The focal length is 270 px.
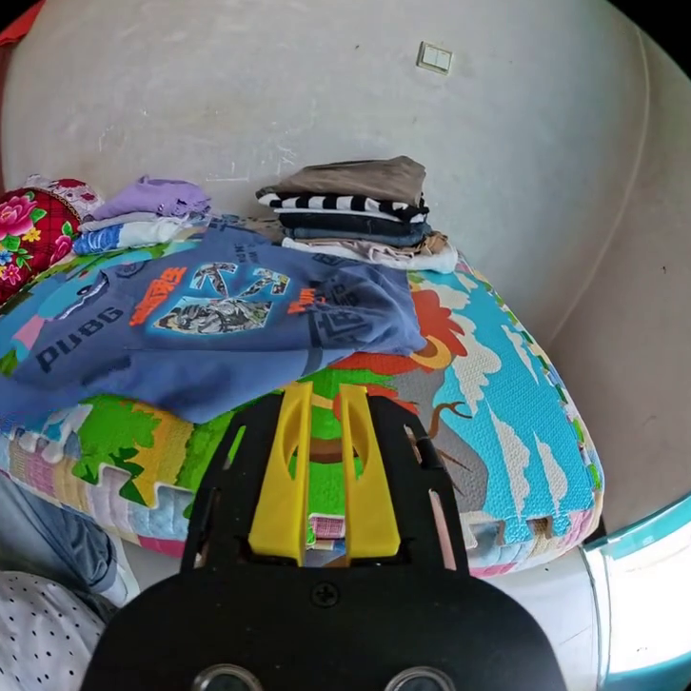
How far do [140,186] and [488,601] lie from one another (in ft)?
4.275

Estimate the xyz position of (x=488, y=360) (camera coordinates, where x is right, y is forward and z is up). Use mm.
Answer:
(269, 466, -20)

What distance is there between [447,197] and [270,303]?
94.3 centimetres

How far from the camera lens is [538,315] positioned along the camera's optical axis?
1.377 m

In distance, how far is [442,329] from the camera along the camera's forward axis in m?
0.521

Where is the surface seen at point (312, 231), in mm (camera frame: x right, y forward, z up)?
(-89, 733, 326)

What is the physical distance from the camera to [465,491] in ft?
0.861

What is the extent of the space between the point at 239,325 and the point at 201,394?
0.523 feet

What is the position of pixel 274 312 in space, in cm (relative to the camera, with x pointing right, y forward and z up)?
(-12.5, 46.6, 6.0)

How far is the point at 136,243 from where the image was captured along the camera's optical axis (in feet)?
2.275

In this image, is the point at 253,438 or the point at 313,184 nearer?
the point at 253,438

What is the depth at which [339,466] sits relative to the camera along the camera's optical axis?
0.269 metres

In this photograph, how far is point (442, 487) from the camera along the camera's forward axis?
0.068 metres

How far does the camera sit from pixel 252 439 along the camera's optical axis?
3.19 inches

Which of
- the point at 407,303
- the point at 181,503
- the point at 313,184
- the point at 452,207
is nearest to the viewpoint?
the point at 181,503

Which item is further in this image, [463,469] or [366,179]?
[366,179]

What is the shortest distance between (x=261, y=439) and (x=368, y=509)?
4.2cm

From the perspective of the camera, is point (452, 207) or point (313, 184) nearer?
point (313, 184)

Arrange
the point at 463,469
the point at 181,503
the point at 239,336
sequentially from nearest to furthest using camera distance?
the point at 181,503 → the point at 463,469 → the point at 239,336

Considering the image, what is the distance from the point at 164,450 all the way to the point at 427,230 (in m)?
0.826

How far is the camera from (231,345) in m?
0.385

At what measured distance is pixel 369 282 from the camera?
51.0 cm

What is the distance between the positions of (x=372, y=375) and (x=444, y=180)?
100.0 centimetres
